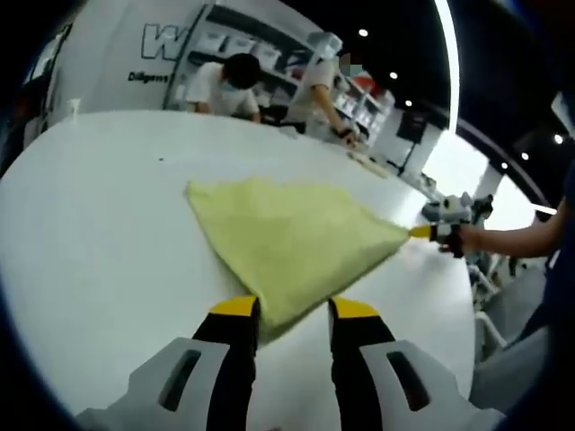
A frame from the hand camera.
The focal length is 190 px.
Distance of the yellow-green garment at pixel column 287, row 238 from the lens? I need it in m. Estimated at 0.223 m.
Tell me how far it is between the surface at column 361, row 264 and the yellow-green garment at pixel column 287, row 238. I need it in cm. ~10.6 cm
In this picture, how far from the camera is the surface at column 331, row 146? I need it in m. 1.245 m or so.
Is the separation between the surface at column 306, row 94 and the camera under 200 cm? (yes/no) yes
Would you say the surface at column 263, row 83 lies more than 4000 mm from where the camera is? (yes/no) no
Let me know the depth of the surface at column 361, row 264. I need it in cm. The surface at column 361, row 264 sits about 23.8 cm away.
